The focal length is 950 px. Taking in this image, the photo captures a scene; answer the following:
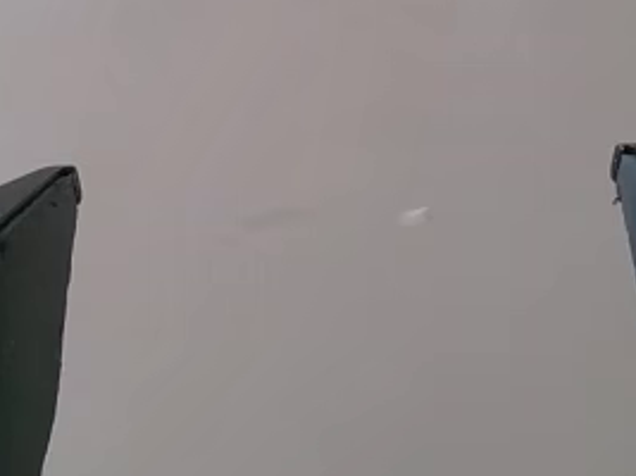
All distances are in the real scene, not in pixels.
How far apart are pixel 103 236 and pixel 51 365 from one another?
0.14 metres

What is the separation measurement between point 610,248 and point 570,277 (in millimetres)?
14

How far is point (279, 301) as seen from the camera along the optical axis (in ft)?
0.74

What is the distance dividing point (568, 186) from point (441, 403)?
0.08 meters

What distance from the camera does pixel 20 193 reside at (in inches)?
4.19

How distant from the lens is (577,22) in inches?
12.06

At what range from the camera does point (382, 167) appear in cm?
26.0

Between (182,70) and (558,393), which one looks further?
(182,70)

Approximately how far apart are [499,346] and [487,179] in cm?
5.7

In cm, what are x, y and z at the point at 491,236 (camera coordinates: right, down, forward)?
(4.3, -0.1, 23.7)

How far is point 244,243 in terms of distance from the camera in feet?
0.79

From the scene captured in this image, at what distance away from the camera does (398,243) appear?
0.781 feet

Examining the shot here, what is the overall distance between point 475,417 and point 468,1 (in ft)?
0.56

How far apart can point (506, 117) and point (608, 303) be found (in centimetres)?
7.4

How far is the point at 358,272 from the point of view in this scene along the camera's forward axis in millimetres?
231

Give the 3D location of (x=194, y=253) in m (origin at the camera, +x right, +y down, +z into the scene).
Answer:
(-0.032, 0.004, 0.241)

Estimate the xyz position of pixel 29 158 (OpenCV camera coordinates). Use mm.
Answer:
(-85, -24, 275)

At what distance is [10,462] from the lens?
3.66 inches

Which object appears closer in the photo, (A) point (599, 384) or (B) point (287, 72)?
(A) point (599, 384)

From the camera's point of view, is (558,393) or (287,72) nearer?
(558,393)

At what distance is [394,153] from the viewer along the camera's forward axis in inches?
10.39
